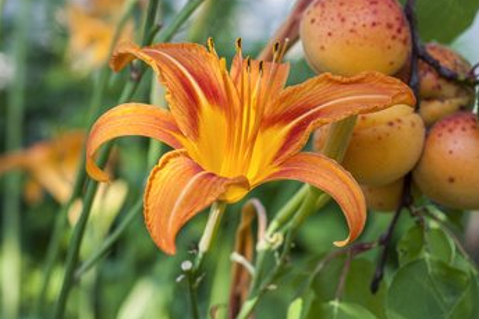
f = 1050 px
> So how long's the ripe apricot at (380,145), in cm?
4.5 cm
